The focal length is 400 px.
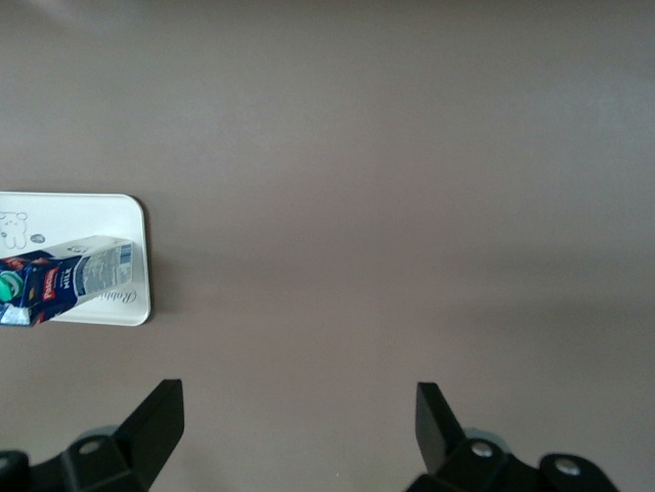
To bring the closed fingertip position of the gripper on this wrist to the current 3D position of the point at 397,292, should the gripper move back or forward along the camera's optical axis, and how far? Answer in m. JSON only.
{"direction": "forward", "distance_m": 0.439}

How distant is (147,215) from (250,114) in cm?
23.4

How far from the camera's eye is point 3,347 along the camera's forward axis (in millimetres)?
723

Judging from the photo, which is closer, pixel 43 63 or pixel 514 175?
pixel 514 175

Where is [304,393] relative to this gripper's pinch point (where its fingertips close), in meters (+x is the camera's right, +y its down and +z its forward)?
(-0.032, 0.181, 0.492)

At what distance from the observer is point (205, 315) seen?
2.147ft

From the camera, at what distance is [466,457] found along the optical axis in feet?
0.333

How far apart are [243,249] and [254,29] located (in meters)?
0.322

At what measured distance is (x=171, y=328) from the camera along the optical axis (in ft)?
2.191

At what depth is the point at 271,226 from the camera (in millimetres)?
610

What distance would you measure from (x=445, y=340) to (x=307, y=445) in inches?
11.76

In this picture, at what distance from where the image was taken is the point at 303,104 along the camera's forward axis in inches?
22.45

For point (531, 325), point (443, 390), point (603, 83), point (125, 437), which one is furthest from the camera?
point (443, 390)

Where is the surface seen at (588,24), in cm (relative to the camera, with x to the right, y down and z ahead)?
(33.2, -28.7, 50.4)

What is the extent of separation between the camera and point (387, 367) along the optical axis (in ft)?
2.057

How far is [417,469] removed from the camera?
654 millimetres

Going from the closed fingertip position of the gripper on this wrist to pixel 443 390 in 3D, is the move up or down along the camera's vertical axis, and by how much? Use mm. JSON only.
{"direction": "down", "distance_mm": 164}

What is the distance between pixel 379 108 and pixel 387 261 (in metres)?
0.222

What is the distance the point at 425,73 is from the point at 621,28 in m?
0.247

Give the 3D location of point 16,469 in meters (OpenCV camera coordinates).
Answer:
(-0.077, 0.055, 0.098)

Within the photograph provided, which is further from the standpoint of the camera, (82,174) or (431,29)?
(82,174)

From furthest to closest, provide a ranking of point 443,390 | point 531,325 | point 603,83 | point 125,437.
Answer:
point 443,390 > point 531,325 > point 603,83 > point 125,437

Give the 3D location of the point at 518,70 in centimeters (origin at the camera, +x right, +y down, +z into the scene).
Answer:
(25.1, -23.7, 52.4)

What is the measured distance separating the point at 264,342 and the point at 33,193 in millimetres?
459

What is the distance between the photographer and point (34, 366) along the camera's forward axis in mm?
721

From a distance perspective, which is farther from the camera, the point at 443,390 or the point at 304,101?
the point at 443,390

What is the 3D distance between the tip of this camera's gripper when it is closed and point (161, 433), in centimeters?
5.6
